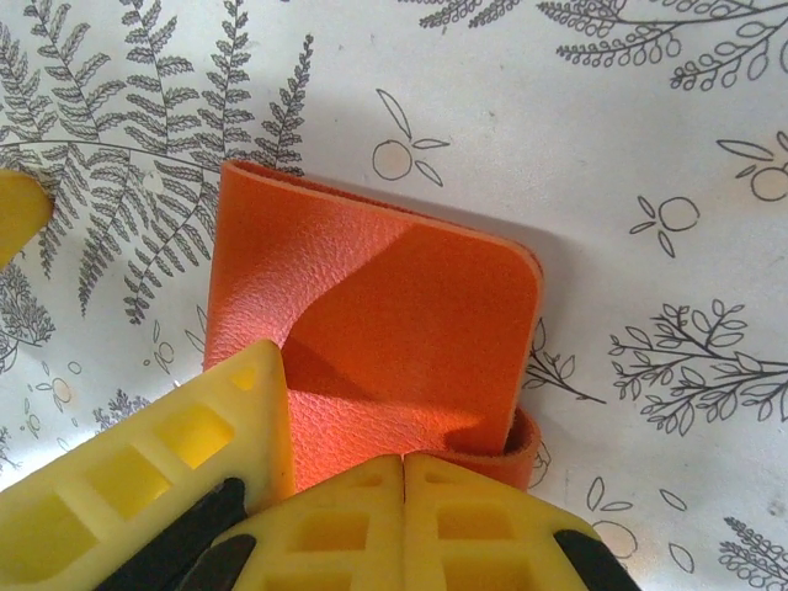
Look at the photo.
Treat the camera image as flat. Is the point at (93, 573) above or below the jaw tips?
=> below
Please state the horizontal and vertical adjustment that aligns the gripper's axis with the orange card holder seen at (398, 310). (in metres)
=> 0.001 metres to the left, 0.030 metres up
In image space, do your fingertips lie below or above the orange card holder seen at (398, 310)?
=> below
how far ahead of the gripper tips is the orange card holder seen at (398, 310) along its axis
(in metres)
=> approx. 0.013 metres
